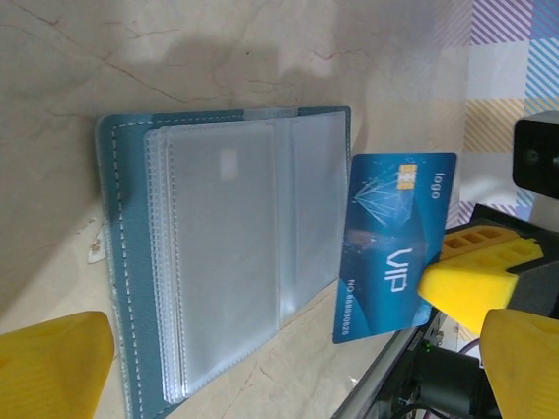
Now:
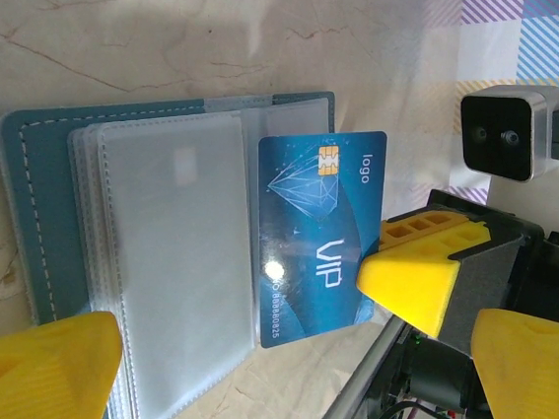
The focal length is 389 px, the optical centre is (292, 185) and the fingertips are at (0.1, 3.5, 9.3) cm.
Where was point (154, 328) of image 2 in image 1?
[201, 299]
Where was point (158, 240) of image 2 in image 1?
[206, 224]
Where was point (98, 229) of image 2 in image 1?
[163, 211]
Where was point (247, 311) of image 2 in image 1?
[274, 294]
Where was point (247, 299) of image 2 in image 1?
[274, 283]
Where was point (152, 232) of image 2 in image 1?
[202, 217]
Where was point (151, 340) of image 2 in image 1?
[198, 309]
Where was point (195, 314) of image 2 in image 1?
[232, 291]
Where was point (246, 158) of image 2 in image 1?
[276, 160]
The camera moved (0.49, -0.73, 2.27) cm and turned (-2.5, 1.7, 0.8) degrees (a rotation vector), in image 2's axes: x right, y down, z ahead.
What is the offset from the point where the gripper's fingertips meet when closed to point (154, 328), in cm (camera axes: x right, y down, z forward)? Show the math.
Match in image 1: (201, 299)
Lens distortion: small
Corrected for the turn = (201, 299) rotated by (2.5, -1.7, -0.8) degrees = (191, 283)
Shift in y = 283 − 328 = -45 px
Pixels from centre = 283 − 185 = 98 px
Depth = (focal length × move down − pixels from centre × move ahead) / shift = (389 × (-0.73) − 98 × 2.27) / (-45) = (-283.97 − 222.46) / (-45) = -506.43 / (-45) = 11.3 cm
Right of the camera = (x − centre x) × depth / focal length = (154 − 292) × 11.3 / 389 = -4.0 cm
Down from the camera = (y − centre y) × depth / focal length = (328 − 185) × 11.3 / 389 = 4.2 cm
From the fingertips = (right, down, depth) − fingertips = (-4.0, 4.2, 11.3) − (0.1, 3.5, 9.3) = (-4.1, 0.7, 2.0) cm
Between the fingers? maybe
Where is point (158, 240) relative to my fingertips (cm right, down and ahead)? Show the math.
Match in image 1: (206, 224)
Lens distortion: small
Corrected for the turn = (206, 224) rotated by (2.5, -1.7, -0.8) degrees = (195, 208)
Shift in x = 195 − 158 = 37 px
Pixels from centre = 195 − 292 = -97 px
Depth = (focal length × move right − pixels from centre × move ahead) / shift = (389 × 0.49 − (-97) × 2.27) / 37 = (190.61 − (-220.19)) / 37 = 410.8 / 37 = 11.1 cm
Right of the camera = (x − centre x) × depth / focal length = (158 − 292) × 11.1 / 389 = -3.8 cm
Down from the camera = (y − centre y) × depth / focal length = (240 − 185) × 11.1 / 389 = 1.6 cm
From the fingertips = (right, down, depth) − fingertips = (-3.8, 1.6, 11.1) − (0.1, 3.5, 9.3) = (-3.9, -1.9, 1.8) cm
Between the fingers? no
